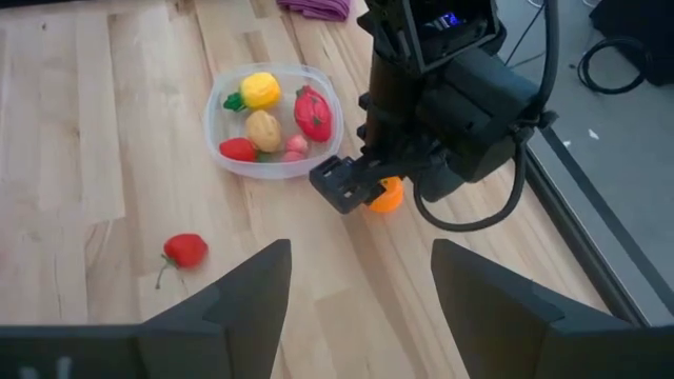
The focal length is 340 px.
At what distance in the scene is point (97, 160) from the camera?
17.18 inches

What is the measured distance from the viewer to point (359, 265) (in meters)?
0.414

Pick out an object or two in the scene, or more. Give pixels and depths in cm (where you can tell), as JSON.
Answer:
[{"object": "orange toy fruit", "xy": [389, 197]}, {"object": "round clear tupperware", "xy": [216, 105]}, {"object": "red toy fruit", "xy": [185, 250], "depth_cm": 37.1}]

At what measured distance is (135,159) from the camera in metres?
0.442

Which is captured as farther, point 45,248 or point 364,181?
point 45,248

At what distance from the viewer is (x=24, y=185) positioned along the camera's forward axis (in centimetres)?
41.2

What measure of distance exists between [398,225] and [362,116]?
176 mm

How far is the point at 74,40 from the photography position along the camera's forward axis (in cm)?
52.2

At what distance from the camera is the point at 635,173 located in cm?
158.7

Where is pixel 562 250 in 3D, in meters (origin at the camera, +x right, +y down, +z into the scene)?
(0.308, 0.079, 0.455)

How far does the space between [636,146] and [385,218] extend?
188.6 cm

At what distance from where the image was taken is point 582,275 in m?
0.443

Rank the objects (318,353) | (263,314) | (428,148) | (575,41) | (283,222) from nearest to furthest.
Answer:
(263,314) < (428,148) < (318,353) < (283,222) < (575,41)

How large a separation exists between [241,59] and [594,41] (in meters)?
2.297

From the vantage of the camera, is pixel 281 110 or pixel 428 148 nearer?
pixel 428 148

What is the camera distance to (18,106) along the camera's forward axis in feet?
1.511

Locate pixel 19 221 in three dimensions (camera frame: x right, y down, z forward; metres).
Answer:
(-0.365, 0.035, 0.393)

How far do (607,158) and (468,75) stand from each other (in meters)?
1.838
